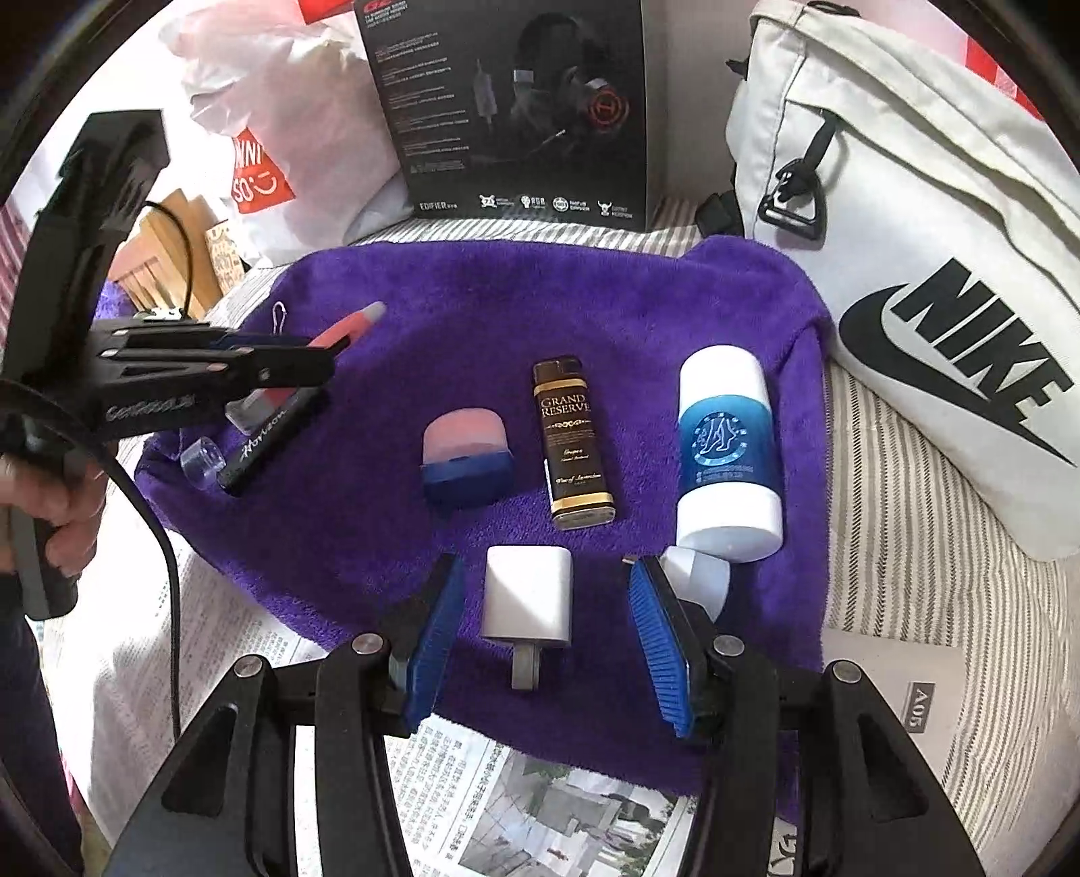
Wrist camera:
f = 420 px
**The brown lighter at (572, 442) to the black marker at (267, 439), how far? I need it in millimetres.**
Around 160 mm.

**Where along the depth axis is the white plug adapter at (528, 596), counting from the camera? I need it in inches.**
Around 4.5 in.

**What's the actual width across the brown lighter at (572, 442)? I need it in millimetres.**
Around 22 mm.

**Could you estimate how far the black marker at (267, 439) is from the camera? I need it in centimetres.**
Around 18.4 cm.

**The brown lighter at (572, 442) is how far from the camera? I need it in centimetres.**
Around 16.0 cm.

